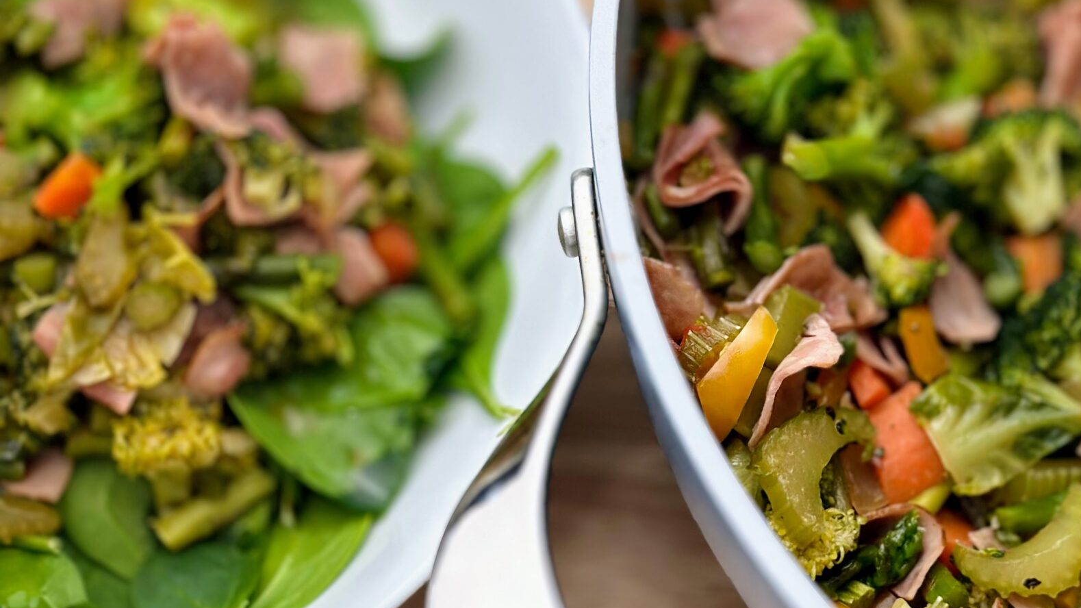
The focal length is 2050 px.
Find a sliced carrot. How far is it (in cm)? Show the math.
Position in the image: (905, 448)
Endpoints: (894, 394), (912, 499)
Span in the image = sqrt((912 - 894)**2 + (499 - 394)**2) = 107 px
Physical span ~ 2.6 cm
Distance from the camera = focal length * physical span / span in the image = 2050 * 2.6 / 107 = 49.8 cm
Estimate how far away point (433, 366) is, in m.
0.541
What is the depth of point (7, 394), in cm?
51.0
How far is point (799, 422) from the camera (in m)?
0.482
